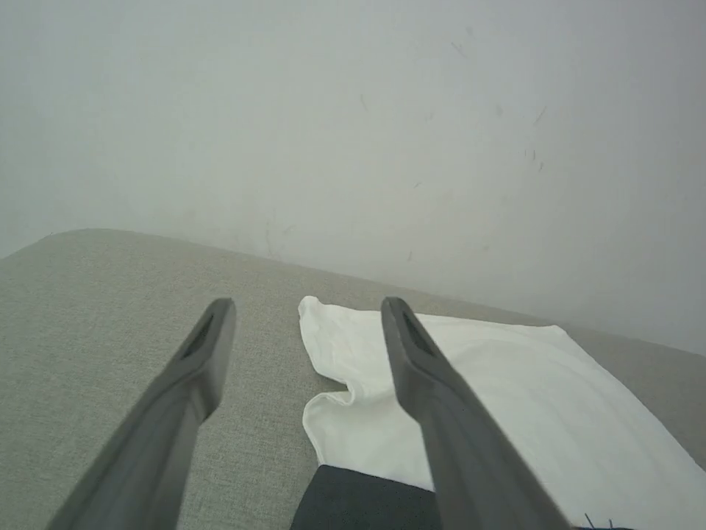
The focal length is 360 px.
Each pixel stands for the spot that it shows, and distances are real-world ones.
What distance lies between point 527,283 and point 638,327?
0.833ft

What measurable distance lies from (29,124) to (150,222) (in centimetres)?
26.3

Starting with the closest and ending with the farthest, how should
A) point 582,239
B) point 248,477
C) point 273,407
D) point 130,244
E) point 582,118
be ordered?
point 248,477
point 273,407
point 130,244
point 582,118
point 582,239

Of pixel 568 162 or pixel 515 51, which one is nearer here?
pixel 515 51

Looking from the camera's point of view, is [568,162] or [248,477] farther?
[568,162]

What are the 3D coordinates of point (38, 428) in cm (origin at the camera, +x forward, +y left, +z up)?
(21.8, 20.8, -10.9)

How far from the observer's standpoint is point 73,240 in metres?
0.448

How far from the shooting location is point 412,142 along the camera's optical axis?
576 mm

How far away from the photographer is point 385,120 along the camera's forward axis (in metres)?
0.561

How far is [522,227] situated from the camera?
64.2cm

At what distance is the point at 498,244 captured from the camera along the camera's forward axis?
658mm

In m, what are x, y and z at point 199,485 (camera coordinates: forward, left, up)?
(0.213, 0.094, -0.135)

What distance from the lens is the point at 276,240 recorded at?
664mm

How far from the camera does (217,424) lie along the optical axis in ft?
0.818

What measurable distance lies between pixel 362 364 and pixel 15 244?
0.810 meters

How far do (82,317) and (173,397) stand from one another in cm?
33.1

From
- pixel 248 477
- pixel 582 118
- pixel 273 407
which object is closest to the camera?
pixel 248 477

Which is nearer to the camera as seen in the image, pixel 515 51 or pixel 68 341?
pixel 68 341

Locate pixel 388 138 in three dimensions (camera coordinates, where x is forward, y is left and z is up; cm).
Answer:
(57.4, -5.6, 20.1)

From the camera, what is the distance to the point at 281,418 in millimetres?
266

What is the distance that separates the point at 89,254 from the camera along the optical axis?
42.0 centimetres

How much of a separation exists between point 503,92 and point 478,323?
1.142 feet

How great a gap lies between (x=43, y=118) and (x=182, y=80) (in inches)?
10.69
